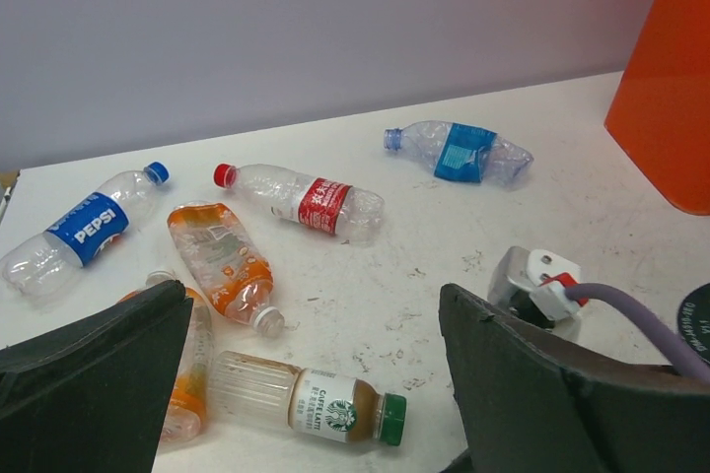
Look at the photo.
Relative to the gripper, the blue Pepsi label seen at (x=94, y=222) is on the left.
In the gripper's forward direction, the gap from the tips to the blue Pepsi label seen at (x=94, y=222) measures 25.2 centimeters.
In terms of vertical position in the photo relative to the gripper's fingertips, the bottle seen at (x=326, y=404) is further down.
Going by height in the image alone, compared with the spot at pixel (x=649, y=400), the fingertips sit higher.
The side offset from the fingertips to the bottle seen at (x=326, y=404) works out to 0.5 centimeters right.
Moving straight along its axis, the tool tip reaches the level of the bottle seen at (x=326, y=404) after 3.4 centimeters.
